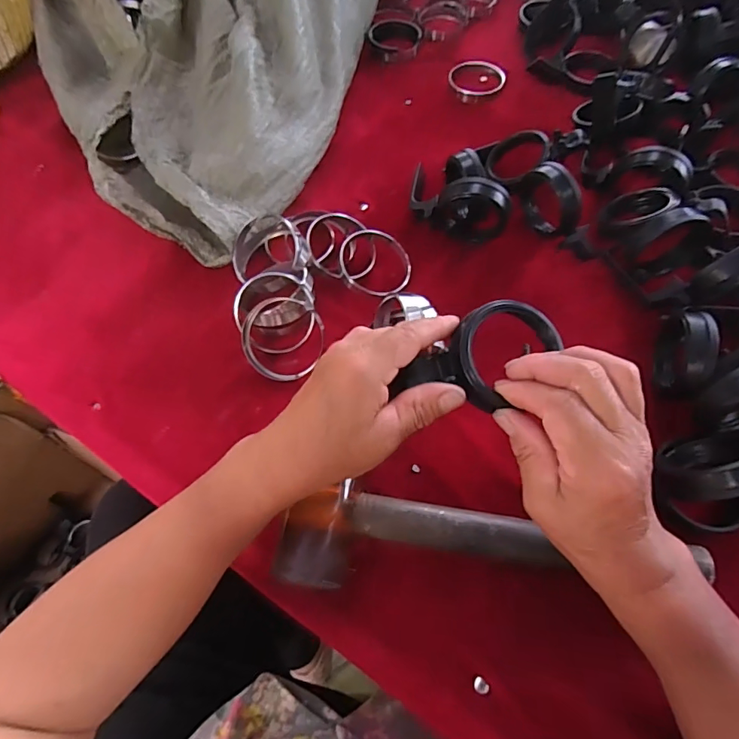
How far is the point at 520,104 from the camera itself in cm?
62.3

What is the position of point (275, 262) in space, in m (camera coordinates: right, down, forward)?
(-0.097, -0.110, 0.488)

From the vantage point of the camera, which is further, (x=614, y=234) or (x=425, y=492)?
(x=614, y=234)

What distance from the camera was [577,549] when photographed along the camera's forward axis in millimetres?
260

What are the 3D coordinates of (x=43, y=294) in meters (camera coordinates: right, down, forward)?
(-0.330, -0.076, 0.481)

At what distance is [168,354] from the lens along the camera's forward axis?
449 millimetres

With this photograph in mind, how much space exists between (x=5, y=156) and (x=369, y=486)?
618 millimetres

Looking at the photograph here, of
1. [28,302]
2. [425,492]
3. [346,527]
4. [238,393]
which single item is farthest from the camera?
[28,302]

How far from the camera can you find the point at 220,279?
48.3 centimetres

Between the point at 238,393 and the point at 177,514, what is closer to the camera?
the point at 177,514

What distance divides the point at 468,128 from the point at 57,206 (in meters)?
0.51

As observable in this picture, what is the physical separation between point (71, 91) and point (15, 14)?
19.3cm

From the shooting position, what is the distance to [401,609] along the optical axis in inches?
13.15

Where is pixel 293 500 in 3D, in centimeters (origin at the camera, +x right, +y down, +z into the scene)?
(-4.3, 7.4, 26.9)

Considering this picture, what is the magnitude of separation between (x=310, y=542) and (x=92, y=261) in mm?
391

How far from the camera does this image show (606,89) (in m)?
0.50

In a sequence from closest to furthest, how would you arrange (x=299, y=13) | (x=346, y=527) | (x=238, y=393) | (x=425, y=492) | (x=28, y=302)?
(x=346, y=527)
(x=425, y=492)
(x=238, y=393)
(x=28, y=302)
(x=299, y=13)

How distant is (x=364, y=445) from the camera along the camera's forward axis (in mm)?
264

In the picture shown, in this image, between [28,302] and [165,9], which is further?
[165,9]

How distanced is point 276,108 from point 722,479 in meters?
0.54

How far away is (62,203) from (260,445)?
47.0cm

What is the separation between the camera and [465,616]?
327 millimetres

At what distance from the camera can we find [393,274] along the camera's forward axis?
48.4 cm
